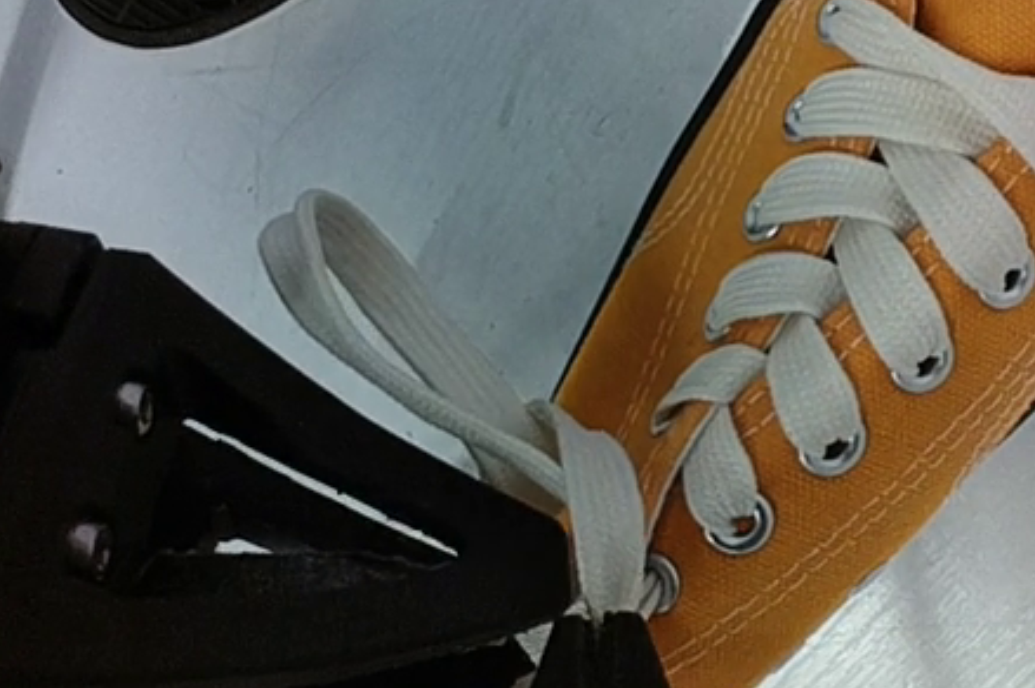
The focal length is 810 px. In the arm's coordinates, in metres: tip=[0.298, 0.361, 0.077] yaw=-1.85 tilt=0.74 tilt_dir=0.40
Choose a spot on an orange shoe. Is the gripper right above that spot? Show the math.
Orange shoe: at (927, 253)
Spot straight below the gripper: (674, 601)
Gap right in the picture ≈ 0.033 m
Gap up in the picture ≈ 0.048 m
Picture right, in the arm's axes = (cos(yaw), sin(yaw)) = (cos(-1.85), sin(-1.85)) = (-0.276, -0.961)
Picture up, in the arm's axes = (-sin(yaw), cos(yaw)) = (0.961, -0.276)
Move = gap right · picture right + gap up · picture up = 0.033 · (-0.276, -0.961) + 0.048 · (0.961, -0.276) = (0.037, -0.045) m
Goal = tip + move = (0.298, 0.361) + (0.037, -0.045) = (0.335, 0.316) m
Length of the move = √(0.037² + (-0.045)²) = 0.058 m
Lined up (within 0.02 m)? 0.058 ≥ 0.02, so no
